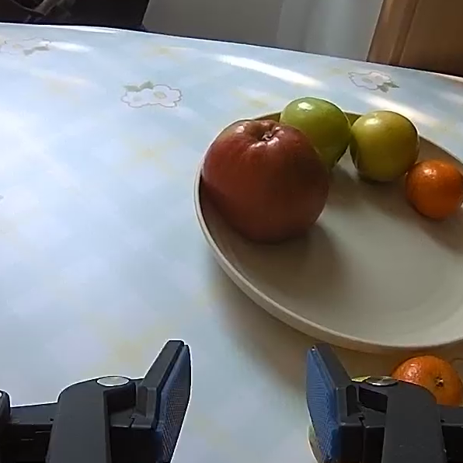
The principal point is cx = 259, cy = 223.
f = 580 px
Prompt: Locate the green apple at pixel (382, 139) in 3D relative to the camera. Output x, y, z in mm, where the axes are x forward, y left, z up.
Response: [347, -82, 48]

